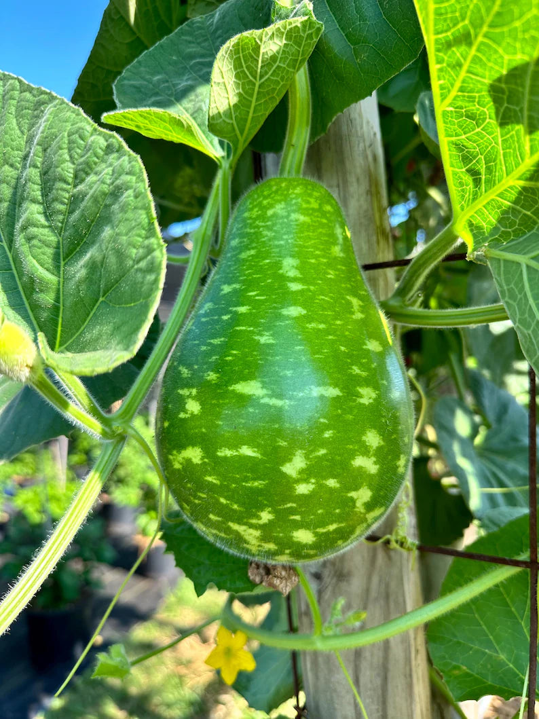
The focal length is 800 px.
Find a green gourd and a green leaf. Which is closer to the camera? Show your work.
Green gourd: at (286, 388), depth ~ 37.9 cm
Green leaf: at (486, 623), depth ~ 48.5 cm
Compare the depths: 37.9 < 48.5
Closer to the camera: green gourd
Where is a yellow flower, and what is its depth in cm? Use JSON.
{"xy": [231, 655], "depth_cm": 56.9}
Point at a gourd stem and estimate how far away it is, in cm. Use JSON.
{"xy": [372, 631], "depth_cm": 44.1}
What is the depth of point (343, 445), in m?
0.380
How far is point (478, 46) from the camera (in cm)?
34.2
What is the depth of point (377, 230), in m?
0.501
